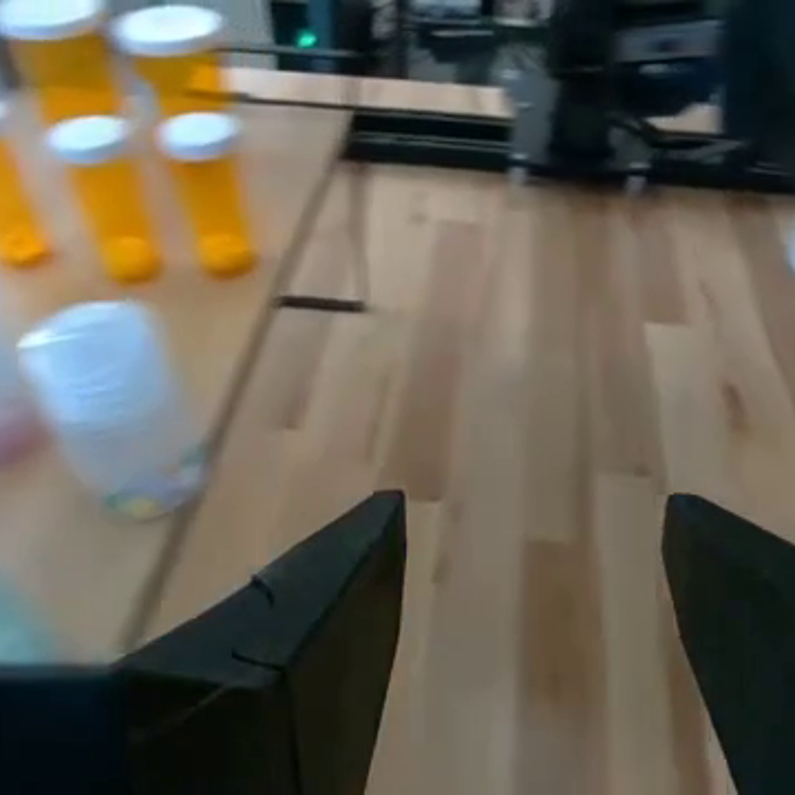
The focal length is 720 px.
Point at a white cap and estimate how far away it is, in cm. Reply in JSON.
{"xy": [197, 135], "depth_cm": 26.3}
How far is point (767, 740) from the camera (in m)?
0.077
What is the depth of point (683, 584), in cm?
9.8
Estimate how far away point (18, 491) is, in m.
0.223
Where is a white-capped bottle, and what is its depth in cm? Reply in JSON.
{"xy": [93, 356], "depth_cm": 18.6}
